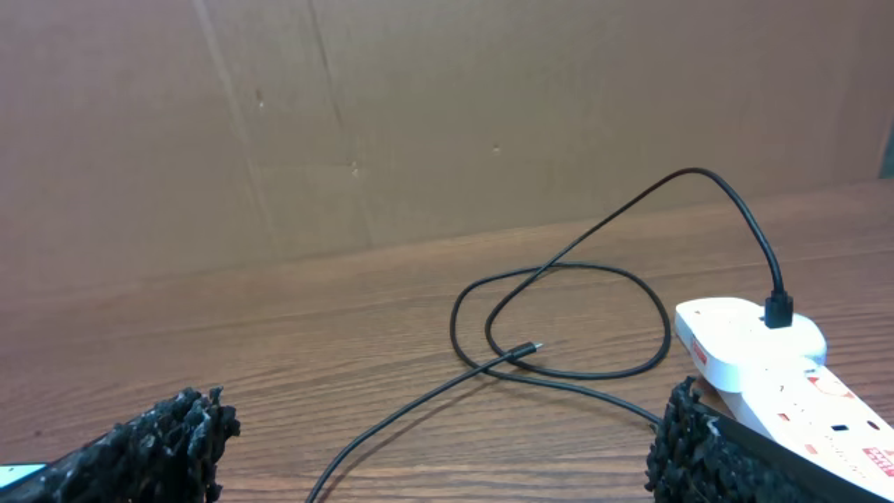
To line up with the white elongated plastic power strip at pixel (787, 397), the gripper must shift right.
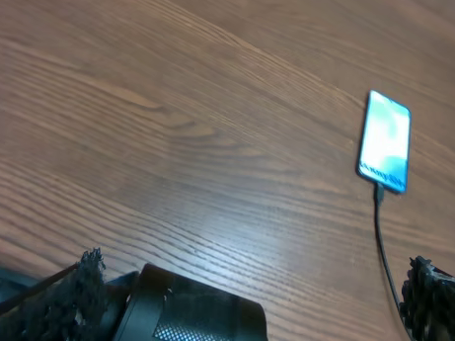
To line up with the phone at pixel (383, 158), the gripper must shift right.
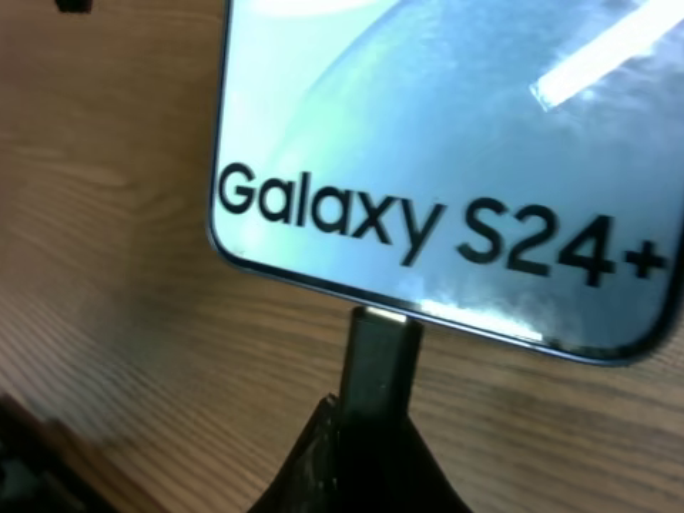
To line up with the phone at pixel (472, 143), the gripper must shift right.
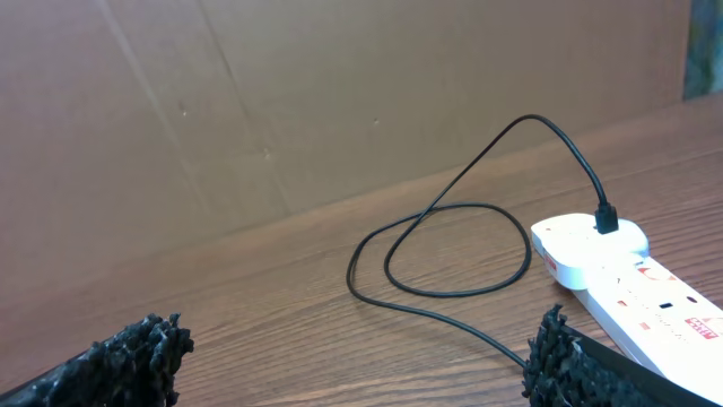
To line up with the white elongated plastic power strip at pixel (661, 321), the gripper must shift right.
